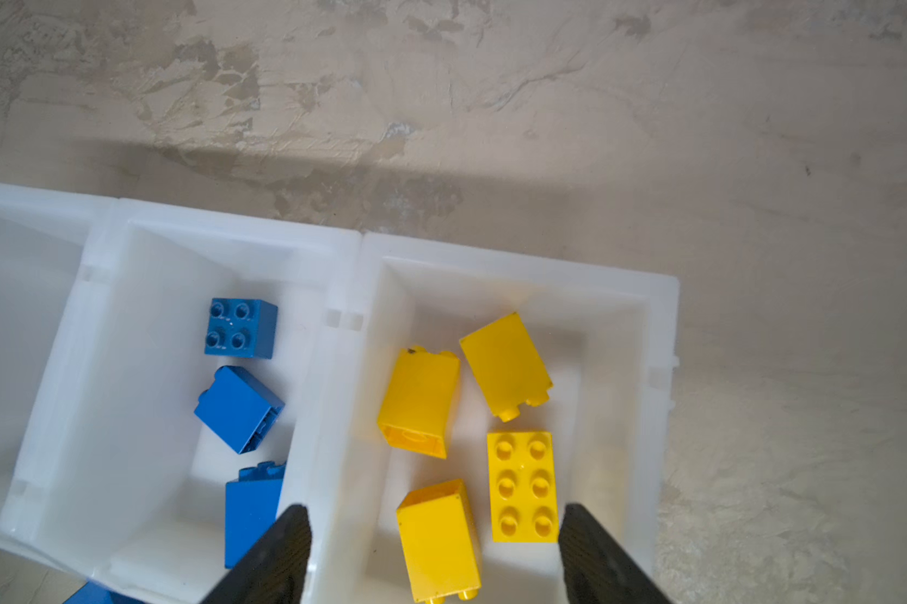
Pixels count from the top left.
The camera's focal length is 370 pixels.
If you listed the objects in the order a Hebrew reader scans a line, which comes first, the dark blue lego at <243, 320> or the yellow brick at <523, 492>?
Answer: the yellow brick
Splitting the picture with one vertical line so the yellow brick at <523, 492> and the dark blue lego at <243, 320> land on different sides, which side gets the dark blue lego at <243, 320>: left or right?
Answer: left
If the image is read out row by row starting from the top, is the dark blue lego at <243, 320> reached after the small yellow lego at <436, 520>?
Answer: no
